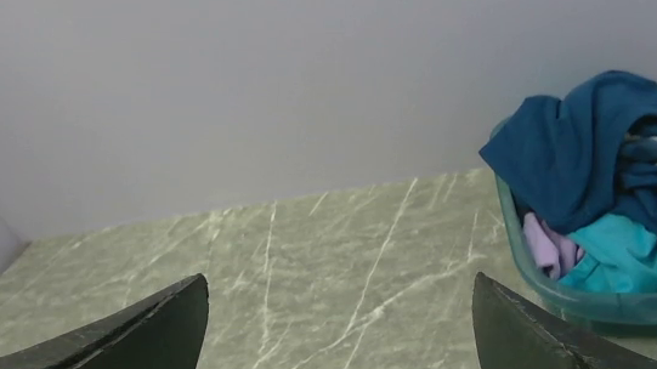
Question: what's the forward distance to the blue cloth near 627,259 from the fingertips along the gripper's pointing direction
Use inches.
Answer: 6.6 inches

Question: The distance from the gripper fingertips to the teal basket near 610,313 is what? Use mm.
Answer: 341 millimetres

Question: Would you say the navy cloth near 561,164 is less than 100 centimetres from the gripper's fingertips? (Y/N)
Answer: Y

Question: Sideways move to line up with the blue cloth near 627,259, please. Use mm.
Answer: right by 244 millimetres

